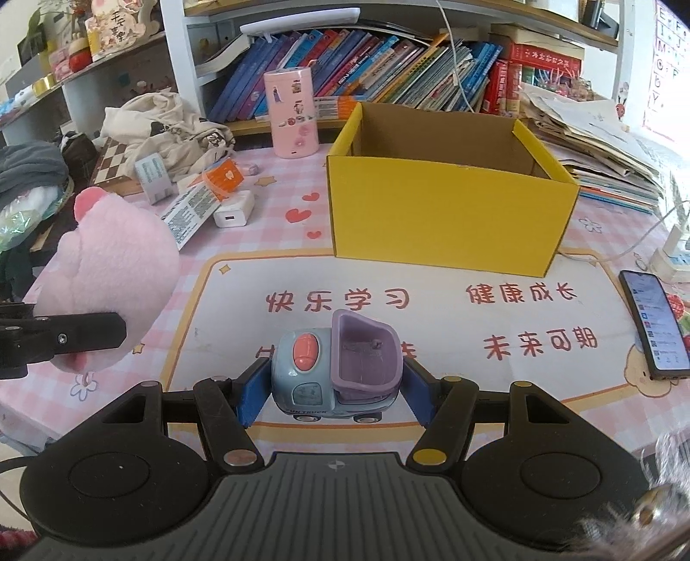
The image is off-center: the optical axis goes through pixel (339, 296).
Report the vector from the camera to the small blue toy truck as three numbers in metres, with axes x right, y down, z forward.
(-0.002, 0.032, 0.118)
Determine the 3D coordinates of the pink canister in the camera frame, defined as x right, y down, z forward, and express them in metres.
(-0.067, -0.291, 0.495)
Output the position of the plush relative to the camera: x, y, z in metres, axes x right, y down, z forward.
(-0.112, -0.014, 0.132)
